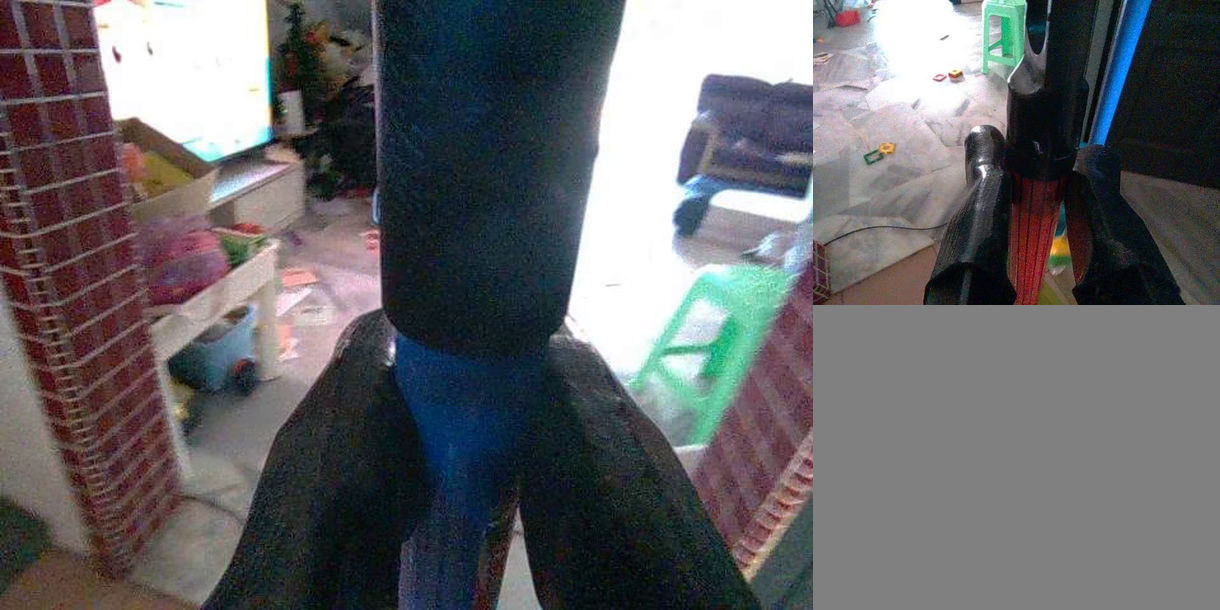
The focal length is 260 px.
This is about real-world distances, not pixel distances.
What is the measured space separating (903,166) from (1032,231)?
110.6 centimetres

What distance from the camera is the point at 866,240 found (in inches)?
34.16

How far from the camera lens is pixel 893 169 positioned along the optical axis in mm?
1081

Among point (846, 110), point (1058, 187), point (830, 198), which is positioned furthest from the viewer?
point (846, 110)

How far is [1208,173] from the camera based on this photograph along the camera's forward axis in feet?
3.083

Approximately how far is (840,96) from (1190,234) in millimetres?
1810

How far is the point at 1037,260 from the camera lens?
0.113m

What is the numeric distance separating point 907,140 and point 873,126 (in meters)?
0.229

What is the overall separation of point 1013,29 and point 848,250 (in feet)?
4.091

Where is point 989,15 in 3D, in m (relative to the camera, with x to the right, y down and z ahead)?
(-0.168, -0.755, 1.429)

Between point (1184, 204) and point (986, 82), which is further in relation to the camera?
point (986, 82)

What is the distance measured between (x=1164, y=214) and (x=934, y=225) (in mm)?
806

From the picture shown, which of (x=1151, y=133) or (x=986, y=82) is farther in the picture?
(x=986, y=82)

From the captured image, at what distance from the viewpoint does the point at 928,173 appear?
1.063 m

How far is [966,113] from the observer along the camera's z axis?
1346 millimetres

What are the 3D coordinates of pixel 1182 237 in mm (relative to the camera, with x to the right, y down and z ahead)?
(538, 283, 850)

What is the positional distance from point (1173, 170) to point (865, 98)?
1583 mm

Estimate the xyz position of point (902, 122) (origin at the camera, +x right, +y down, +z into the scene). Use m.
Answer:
(-0.590, -0.149, 1.304)

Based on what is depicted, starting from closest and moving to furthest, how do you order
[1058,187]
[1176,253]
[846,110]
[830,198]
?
[1058,187] < [1176,253] < [830,198] < [846,110]

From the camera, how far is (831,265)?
2.673 ft

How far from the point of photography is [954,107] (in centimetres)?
138.0

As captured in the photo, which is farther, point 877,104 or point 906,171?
point 877,104

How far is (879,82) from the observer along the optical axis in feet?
5.193
